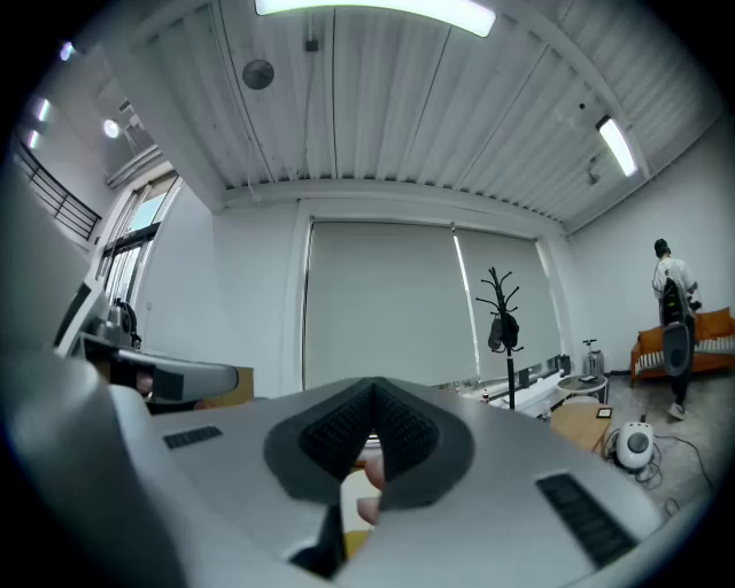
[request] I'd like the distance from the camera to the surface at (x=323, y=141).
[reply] Approx. 1.320 m
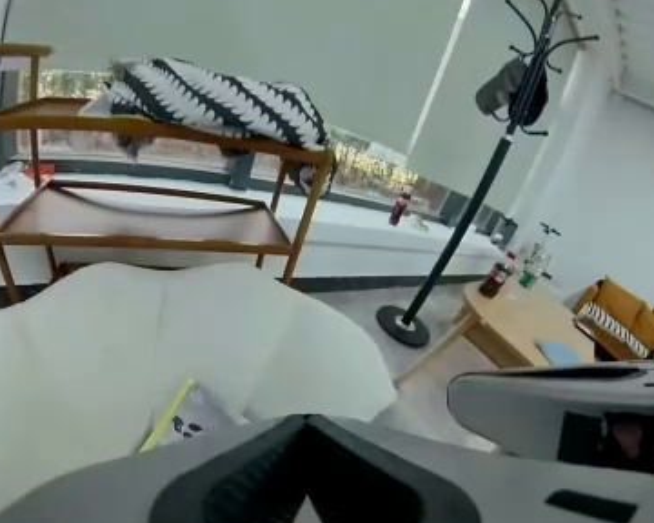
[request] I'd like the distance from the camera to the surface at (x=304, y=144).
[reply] Approx. 0.484 m
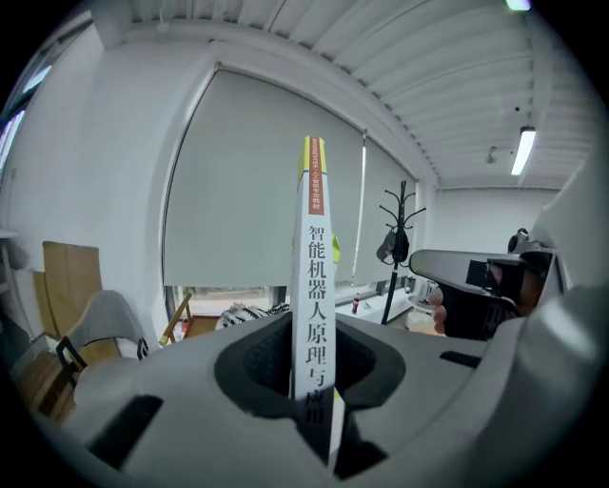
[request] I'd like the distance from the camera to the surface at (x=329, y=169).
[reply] Approx. 1.282 m
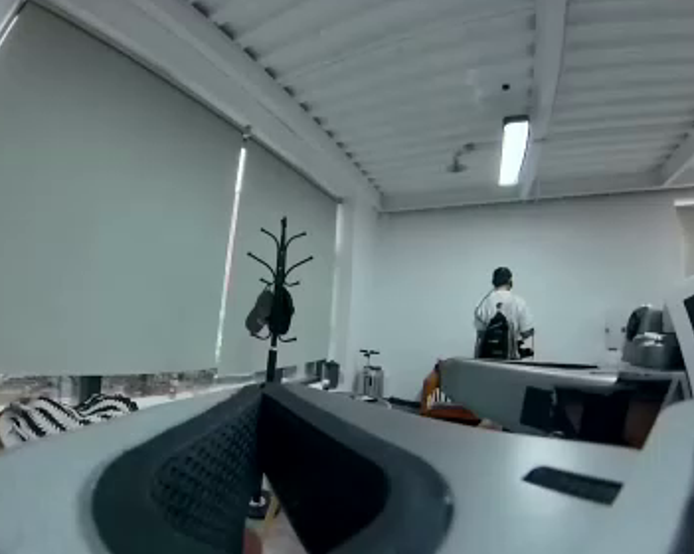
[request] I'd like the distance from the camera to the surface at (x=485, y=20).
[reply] Approx. 1.554 m
